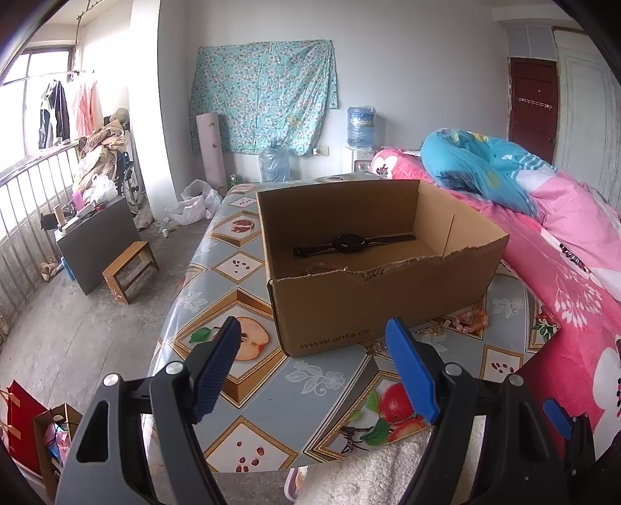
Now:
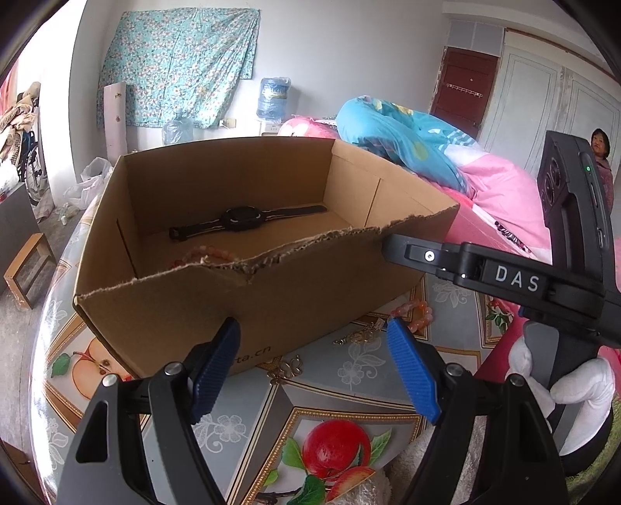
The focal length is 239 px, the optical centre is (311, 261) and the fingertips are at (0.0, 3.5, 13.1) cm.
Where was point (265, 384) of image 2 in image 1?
[362, 354]
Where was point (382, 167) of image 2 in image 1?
[455, 205]
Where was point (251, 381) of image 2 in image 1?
[352, 352]
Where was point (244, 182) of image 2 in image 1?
[352, 216]
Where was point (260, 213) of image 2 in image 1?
[364, 240]
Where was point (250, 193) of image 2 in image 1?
[355, 224]
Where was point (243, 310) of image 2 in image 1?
[358, 302]
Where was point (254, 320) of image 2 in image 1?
[363, 310]
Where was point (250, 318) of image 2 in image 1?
[361, 308]
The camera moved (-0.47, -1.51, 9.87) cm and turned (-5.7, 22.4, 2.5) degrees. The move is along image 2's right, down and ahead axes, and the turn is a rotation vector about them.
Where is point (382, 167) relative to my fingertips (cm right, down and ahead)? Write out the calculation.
Same point in image 1: (455, 205)
Lens distortion: too large to triangulate
Estimated depth ≈ 26.9 cm
Right of the camera ≈ 8.8 cm
Down from the camera ≈ -11.6 cm
Offset = (right, down, depth) − fingertips = (8.8, -11.6, 26.9) − (0.0, 3.5, 13.1) = (8.8, -15.1, 13.8) cm
Would closing now pinch that exact spot? no
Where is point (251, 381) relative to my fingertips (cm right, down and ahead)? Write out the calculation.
Same point in image 1: (352, 352)
Lens distortion: too large to triangulate
Estimated depth ≈ 16.0 cm
Right of the camera ≈ -4.5 cm
Down from the camera ≈ 9.0 cm
Offset = (right, down, depth) − fingertips = (-4.5, 9.0, 16.0) − (0.0, 3.5, 13.1) = (-4.5, 5.5, 2.9) cm
Would closing now pinch that exact spot? no
